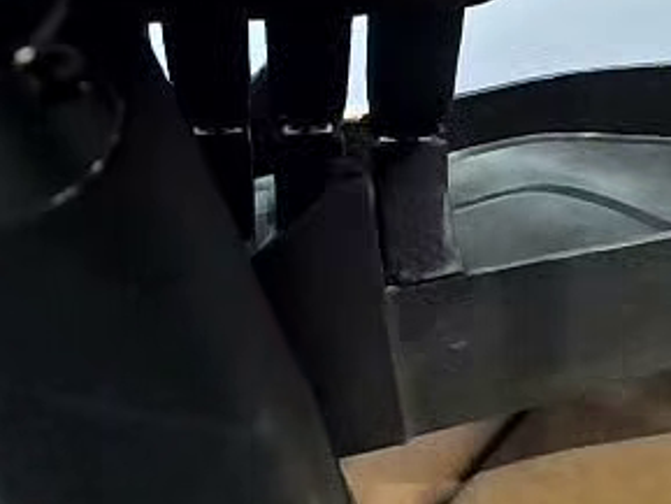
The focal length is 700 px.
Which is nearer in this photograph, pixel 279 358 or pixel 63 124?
pixel 63 124

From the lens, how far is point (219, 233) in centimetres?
6.5

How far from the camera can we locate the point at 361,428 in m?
0.101

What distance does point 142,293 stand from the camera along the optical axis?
0.060 metres

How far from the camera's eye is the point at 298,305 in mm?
90

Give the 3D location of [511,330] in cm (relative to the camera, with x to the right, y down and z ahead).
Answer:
(2.4, 1.1, 10.3)

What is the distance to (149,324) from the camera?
0.201 feet

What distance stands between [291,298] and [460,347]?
27mm

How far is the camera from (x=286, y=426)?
7.3 centimetres

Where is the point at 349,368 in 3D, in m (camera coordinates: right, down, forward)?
(0.002, 0.015, 0.095)

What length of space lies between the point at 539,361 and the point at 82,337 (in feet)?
0.224

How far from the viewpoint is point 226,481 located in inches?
2.76

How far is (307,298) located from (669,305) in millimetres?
55

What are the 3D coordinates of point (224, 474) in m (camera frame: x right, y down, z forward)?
(-0.011, 0.022, 0.070)

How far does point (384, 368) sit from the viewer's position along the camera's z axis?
0.096 meters

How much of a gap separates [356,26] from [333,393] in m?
0.064

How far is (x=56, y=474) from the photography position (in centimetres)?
6.5

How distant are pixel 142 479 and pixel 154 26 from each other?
0.055 metres
